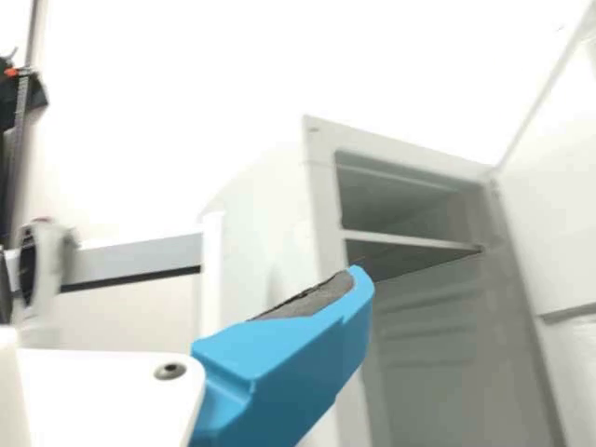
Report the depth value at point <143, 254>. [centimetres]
It's 39.9 centimetres away.
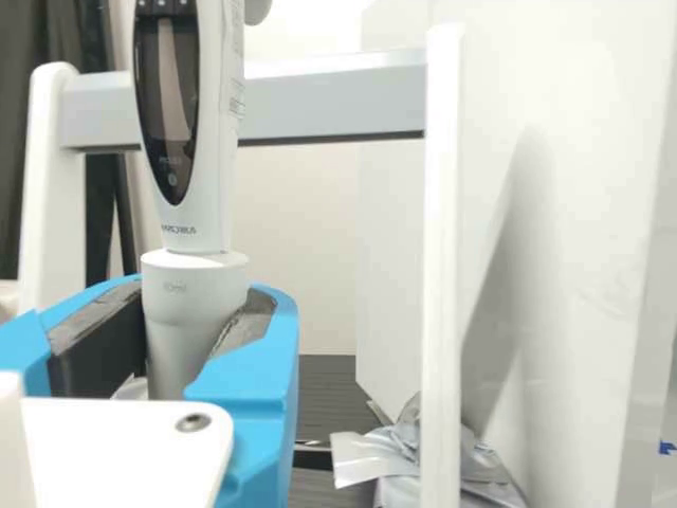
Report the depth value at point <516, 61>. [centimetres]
It's 30.3 centimetres away.
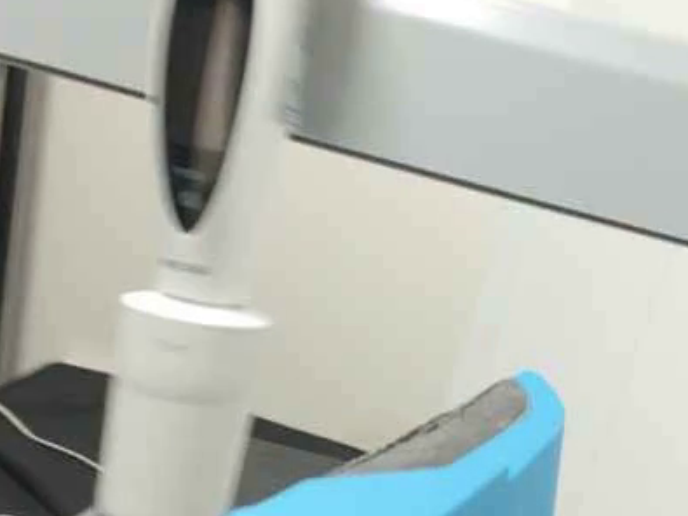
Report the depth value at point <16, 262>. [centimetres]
It's 126.5 centimetres away.
